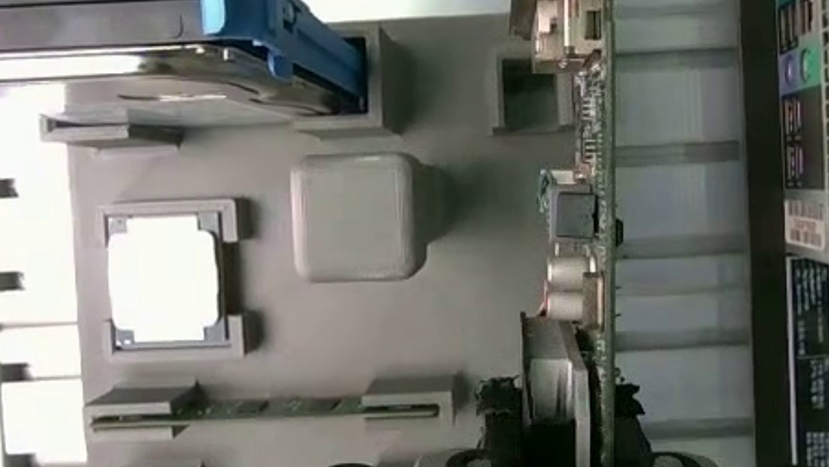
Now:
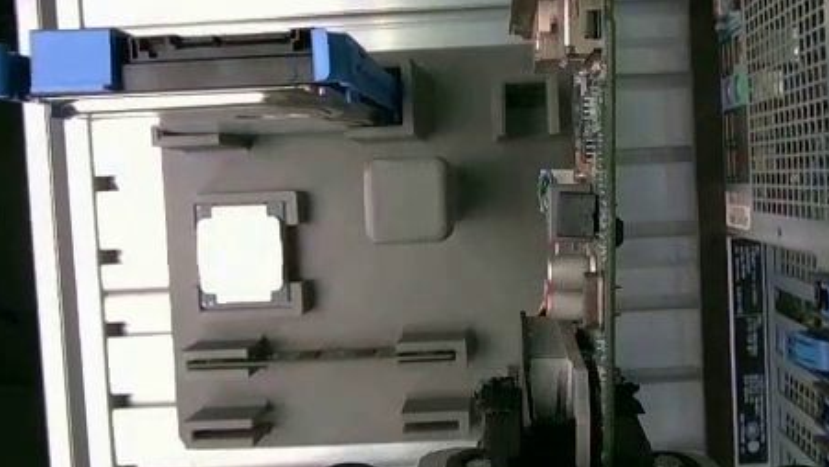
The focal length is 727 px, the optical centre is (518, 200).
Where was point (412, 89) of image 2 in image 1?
[381, 66]
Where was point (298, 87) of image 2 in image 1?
[187, 47]
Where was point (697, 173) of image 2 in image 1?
[748, 176]
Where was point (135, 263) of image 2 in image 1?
[36, 290]
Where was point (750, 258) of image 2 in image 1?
[816, 284]
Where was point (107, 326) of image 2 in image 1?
[2, 368]
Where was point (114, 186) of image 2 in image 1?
[13, 192]
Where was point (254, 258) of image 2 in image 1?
[182, 284]
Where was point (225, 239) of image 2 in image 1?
[144, 261]
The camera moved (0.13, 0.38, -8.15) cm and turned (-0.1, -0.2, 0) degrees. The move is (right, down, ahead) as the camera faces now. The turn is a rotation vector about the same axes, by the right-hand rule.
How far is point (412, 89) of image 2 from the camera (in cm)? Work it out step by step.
Match in image 1: (381, 66)
Lens distortion: small
Corrected for the turn = (381, 66) rotated by (0.1, 0.2, 0) degrees = (384, 65)
Shift in x = 384 − 412 = -28 px
Pixels from centre = 384 − 518 = -134 px
Depth = (focal length × move right − pixels from centre × move ahead) ÷ shift = (727 × 0.13 − (-134) × (-8.15)) ÷ (-28) = (94.51 − 1092.1) ÷ (-28) = -997.59 ÷ (-28) = 35.6 cm
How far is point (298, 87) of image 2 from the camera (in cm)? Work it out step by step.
Match in image 1: (187, 47)
Lens distortion: small
Corrected for the turn = (187, 47) rotated by (0.1, 0.2, 0) degrees = (190, 46)
Shift in x = 190 − 298 = -108 px
Pixels from centre = 190 − 518 = -328 px
Depth = (focal length × move right − pixels from centre × move ahead) ÷ shift = (727 × 0.13 − (-328) × (-8.15)) ÷ (-108) = (94.51 − 2673.2) ÷ (-108) = -2578.69 ÷ (-108) = 23.9 cm
